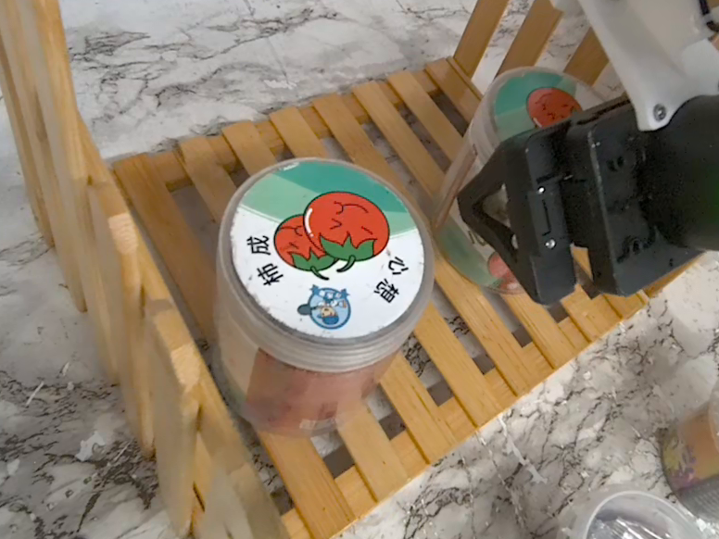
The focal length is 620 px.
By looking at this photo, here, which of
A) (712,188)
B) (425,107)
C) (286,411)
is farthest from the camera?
(425,107)

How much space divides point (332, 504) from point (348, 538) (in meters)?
0.026

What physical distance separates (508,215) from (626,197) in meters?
0.042

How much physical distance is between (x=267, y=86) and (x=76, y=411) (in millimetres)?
224

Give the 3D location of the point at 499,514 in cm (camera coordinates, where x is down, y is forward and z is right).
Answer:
(11.4, 31.7, 7.1)

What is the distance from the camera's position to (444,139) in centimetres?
40.8

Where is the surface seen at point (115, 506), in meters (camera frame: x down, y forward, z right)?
(0.094, 0.277, -0.103)

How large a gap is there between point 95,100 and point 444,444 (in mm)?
273

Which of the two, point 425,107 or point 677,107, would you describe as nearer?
point 677,107

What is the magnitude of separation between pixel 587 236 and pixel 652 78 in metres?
0.056

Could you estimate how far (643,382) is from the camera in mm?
377

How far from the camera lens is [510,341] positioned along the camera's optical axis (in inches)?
13.49

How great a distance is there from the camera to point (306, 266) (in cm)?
22.9

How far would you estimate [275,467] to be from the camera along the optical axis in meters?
0.283

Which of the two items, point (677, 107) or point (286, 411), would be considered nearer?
point (677, 107)

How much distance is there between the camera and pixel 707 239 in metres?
0.199

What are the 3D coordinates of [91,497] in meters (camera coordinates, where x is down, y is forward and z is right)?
(0.090, 0.276, -0.113)

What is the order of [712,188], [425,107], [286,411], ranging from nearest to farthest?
1. [712,188]
2. [286,411]
3. [425,107]

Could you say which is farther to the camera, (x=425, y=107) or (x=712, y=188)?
(x=425, y=107)

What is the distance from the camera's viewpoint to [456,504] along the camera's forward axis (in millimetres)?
314

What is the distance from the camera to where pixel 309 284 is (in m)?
0.225

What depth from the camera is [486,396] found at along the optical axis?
0.324 metres

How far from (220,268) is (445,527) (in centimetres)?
17.0
